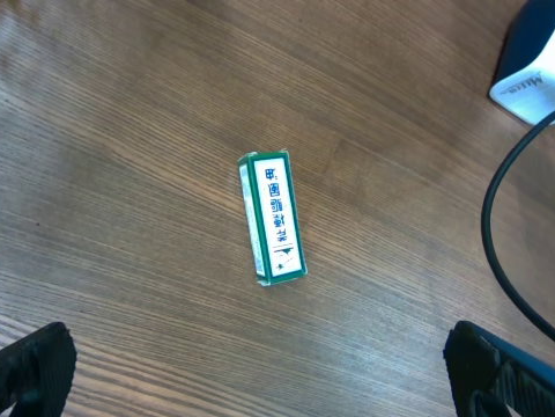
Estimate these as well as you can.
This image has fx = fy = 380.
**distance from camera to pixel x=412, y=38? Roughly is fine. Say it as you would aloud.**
thirty-six centimetres

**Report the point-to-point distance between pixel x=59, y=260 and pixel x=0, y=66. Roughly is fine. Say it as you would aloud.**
thirteen centimetres

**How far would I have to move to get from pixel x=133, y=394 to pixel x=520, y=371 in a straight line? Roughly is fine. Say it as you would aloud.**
twenty-six centimetres

